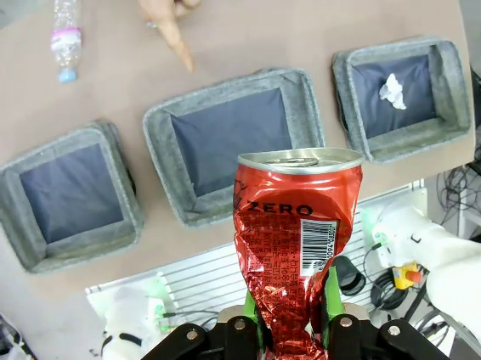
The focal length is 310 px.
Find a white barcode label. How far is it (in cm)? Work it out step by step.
Position in the image: (318, 233)
Edge pixels: (301, 247), (334, 248)
Span in pixels = √((334 - 301)² + (248 - 247)²) = 33 px
Real span ≈ 1.3 cm
Depth = focal length × real span / span in pixels = 310 × 1.3 / 33 = 12.2 cm
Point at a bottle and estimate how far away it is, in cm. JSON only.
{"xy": [66, 30], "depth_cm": 36.9}
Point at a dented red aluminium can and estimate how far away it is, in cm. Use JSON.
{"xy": [295, 195], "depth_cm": 11.1}
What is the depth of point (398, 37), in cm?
56.2
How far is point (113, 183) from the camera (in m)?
0.527
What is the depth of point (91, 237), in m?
0.548
